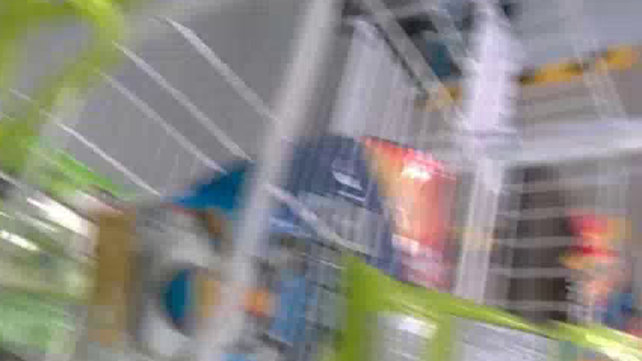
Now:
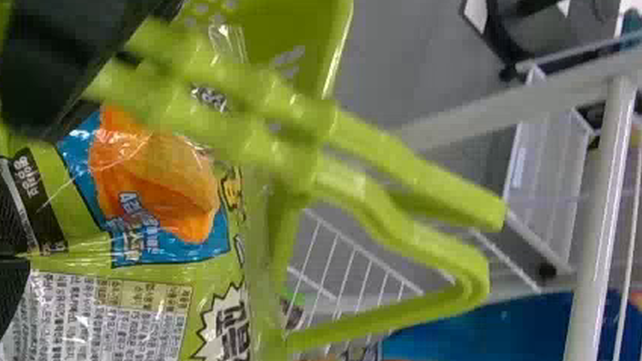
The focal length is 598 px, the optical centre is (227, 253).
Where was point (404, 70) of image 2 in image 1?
[248, 11]
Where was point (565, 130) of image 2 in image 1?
[391, 87]
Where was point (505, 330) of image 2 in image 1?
hidden
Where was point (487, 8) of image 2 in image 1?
out of view
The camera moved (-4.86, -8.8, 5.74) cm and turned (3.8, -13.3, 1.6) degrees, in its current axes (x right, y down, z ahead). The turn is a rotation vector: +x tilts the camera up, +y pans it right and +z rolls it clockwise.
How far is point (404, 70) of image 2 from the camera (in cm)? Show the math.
Same point in image 1: (248, 11)
Lens distortion: small
Corrected for the turn = (248, 11) rotated by (-3.8, 13.3, -1.6) degrees = (382, 46)
Disparity in y = 46 − 70 = -24 px
Pixels from centre = 46 − 253 = -207 px
Depth = (focal length × move down − pixels from centre × move ahead) ÷ disparity = (598 × (-8.8) − (-207) × 5.74) ÷ (-24) = (-5262.4 − (-1188.18)) ÷ (-24) = -4074.22 ÷ (-24) = 169.8 cm
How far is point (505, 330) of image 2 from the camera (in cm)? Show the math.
Same point in image 1: hidden, so can't triangulate
Depth by eye ≈ 40.4 cm
